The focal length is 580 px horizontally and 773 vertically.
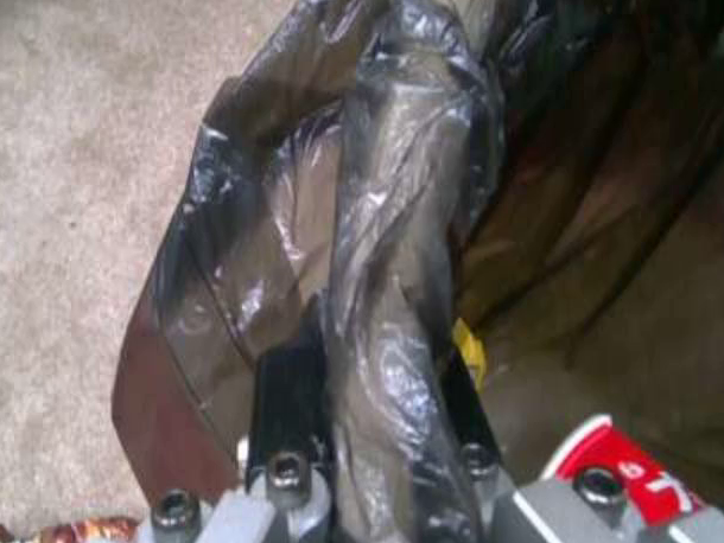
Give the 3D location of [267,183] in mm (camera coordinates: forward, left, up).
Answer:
(161, 26, 18)

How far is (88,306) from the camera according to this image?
49.0cm

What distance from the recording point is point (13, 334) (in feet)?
1.508

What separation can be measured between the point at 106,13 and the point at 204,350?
704 mm

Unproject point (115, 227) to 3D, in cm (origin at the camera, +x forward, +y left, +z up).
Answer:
(54.5, 23.8, 3.3)

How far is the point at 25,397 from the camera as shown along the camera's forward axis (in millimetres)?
431

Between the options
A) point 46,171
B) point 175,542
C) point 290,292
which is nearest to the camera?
point 175,542

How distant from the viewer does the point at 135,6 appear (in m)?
0.762

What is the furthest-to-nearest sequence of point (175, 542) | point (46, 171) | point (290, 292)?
point (46, 171) → point (290, 292) → point (175, 542)

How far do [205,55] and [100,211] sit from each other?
0.790 feet

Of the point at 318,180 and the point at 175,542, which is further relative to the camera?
the point at 318,180

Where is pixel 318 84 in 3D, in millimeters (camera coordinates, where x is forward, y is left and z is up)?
(158, 12, 37)

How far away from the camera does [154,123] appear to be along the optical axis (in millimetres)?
639

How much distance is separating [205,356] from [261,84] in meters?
0.059

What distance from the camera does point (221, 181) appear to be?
0.529ft

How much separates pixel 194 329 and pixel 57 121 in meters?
0.555

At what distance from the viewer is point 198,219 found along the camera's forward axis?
161mm

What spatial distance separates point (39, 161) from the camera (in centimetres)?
57.8

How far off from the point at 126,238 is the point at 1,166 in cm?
15.7

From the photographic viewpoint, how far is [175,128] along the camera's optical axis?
0.639 meters

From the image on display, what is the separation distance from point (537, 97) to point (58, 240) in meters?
0.484

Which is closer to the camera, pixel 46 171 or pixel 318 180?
pixel 318 180
